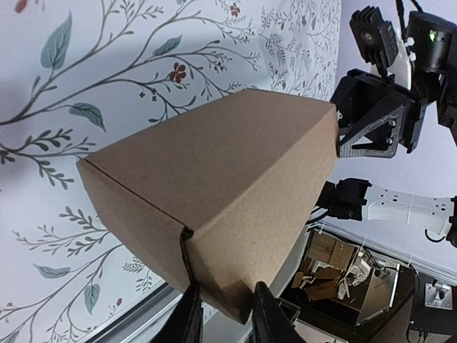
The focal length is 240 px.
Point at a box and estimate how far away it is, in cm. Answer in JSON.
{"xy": [233, 171], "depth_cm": 10.3}
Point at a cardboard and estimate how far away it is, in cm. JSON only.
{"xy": [325, 249], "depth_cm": 85.5}
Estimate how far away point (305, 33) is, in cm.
32.3
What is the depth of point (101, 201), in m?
0.120
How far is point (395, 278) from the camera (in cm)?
69.2
